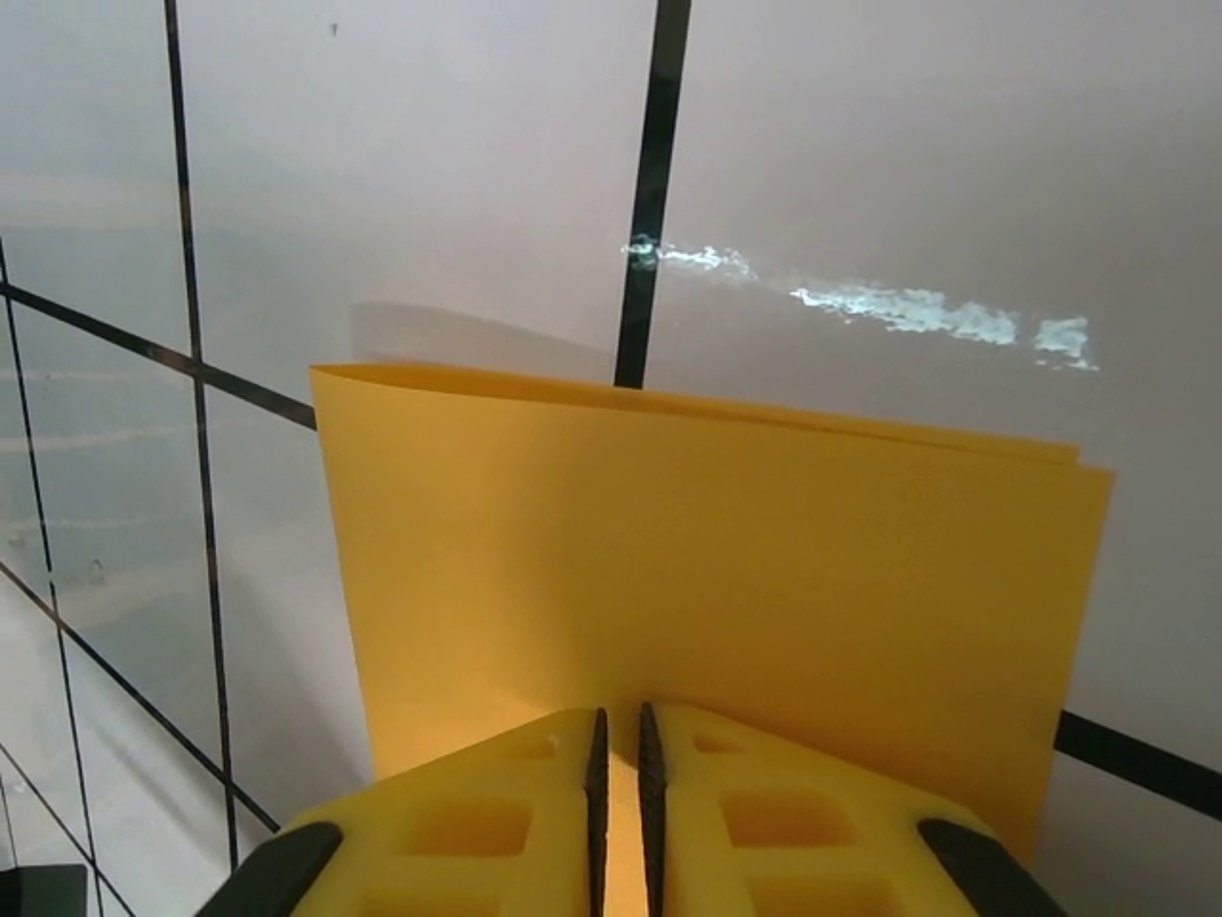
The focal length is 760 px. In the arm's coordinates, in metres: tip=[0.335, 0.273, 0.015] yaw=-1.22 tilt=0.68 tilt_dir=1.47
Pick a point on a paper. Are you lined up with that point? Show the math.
Paper: pixel (854, 587)
Where the gripper would land if lowered vertically: (633, 740)
Offset right in the image ≈ 0.027 m
Offset up in the image ≈ 0.026 m
Image right, in the arm's axes = (cos(yaw), sin(yaw)) = (cos(-1.22), sin(-1.22)) = (0.344, -0.939)
Image up, in the arm's axes = (-sin(yaw), cos(yaw)) = (0.939, 0.344)
Move = offset right × image right + offset up × image up = 0.027 × (0.344, -0.939) + 0.026 × (0.939, 0.344) = (0.034, -0.016) m
Goal = tip + move = (0.335, 0.273) + (0.034, -0.016) = (0.369, 0.257) m
Length of the move = √(0.034² + (-0.016)²) = 0.038 m
Lined up (within 0.02 m)? 0.038 ≥ 0.02, so no
